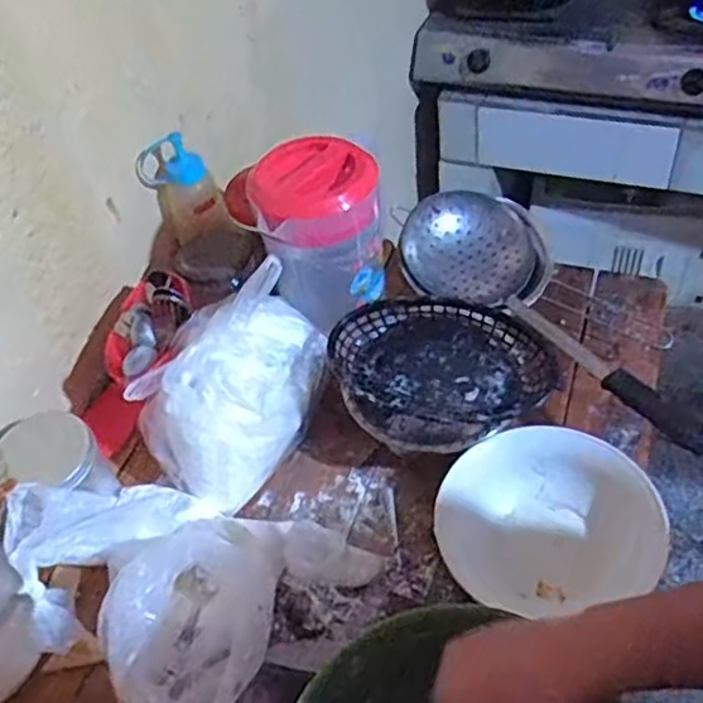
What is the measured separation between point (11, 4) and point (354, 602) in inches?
24.04

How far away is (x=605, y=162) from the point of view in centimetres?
158.1

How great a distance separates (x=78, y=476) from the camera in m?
0.708

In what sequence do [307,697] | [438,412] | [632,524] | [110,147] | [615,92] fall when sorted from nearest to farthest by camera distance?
1. [307,697]
2. [632,524]
3. [438,412]
4. [110,147]
5. [615,92]

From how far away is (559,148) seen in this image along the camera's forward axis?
5.262 feet

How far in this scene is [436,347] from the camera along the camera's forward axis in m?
0.751

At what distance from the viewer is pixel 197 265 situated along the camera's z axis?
830 millimetres

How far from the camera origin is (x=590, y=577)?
0.645 m

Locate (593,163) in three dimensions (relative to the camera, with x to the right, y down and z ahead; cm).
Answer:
(52.9, -41.1, 159.8)

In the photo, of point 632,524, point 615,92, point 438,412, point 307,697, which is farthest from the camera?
point 615,92

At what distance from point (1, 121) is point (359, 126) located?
1096mm

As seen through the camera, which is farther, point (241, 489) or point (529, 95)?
point (529, 95)

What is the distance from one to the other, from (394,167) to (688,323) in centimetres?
88.4

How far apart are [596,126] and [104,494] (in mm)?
1247

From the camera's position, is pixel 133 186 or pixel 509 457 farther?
pixel 133 186

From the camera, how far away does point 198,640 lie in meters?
0.606

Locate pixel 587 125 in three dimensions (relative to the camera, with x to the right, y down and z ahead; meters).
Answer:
(0.497, -0.476, 1.539)

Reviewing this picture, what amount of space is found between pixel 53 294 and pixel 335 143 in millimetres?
331

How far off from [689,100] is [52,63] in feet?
3.972

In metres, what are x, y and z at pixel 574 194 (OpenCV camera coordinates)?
(0.526, -0.369, 1.728)

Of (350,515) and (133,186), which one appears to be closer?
(350,515)

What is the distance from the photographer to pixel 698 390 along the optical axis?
5.647 ft

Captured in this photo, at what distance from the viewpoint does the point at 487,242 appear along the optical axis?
2.939 ft
